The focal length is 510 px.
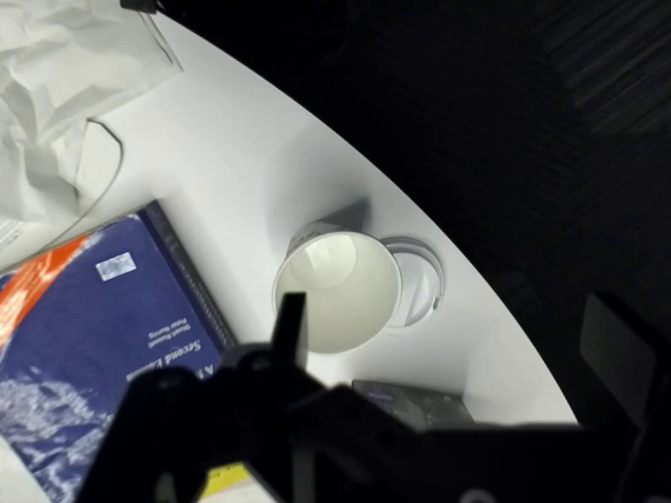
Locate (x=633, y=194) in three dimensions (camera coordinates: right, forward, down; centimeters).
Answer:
(75.8, 128.8, -14.5)

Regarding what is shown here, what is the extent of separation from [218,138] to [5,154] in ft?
0.490

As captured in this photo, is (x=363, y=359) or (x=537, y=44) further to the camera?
(x=537, y=44)

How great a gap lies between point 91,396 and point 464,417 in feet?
1.025

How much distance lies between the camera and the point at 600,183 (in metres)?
1.271

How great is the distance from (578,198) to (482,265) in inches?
11.43

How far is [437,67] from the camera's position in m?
1.155

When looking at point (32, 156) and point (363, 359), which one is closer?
point (32, 156)

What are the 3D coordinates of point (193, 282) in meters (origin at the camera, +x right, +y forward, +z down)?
(-0.113, 0.414, 0.025)

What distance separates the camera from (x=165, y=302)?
1.295ft

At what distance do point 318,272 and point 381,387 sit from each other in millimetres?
127

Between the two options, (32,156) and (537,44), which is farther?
(537,44)

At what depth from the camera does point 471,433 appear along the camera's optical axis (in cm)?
9.5

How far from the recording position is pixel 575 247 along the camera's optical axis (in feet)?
4.305

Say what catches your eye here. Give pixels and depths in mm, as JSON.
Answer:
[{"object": "open cup", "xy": [351, 301], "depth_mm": 395}, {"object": "book", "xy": [85, 334], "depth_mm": 394}]

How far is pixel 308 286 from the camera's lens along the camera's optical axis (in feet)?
1.421

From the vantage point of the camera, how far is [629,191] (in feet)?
4.213

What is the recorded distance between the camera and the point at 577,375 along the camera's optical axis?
141.2 cm
